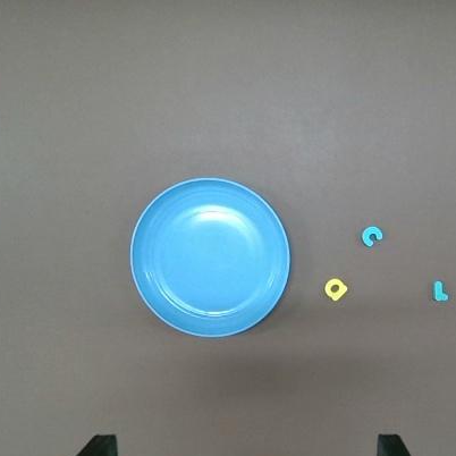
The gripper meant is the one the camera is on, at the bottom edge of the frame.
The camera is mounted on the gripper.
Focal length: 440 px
Prompt: State the lateral offset of the blue plate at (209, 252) with respect to the gripper tips.
Response: Left: 7.6 centimeters.

Prompt: how much further forward from the gripper tips to the blue plate
Response: 40.1 centimeters.

